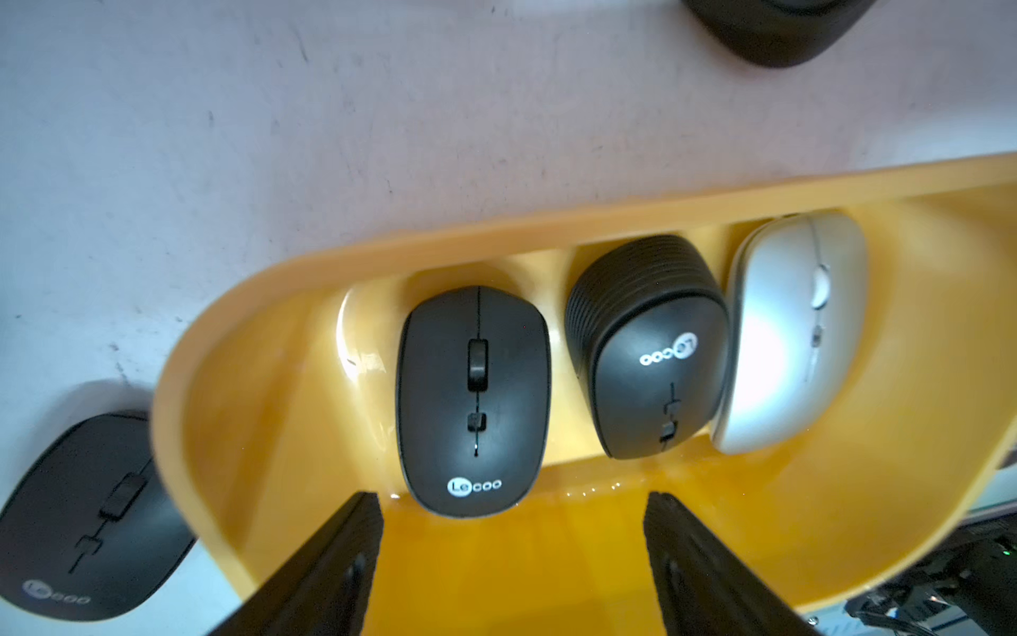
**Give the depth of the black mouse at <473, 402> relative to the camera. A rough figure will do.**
13 cm.

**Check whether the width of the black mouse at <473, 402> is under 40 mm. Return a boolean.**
False

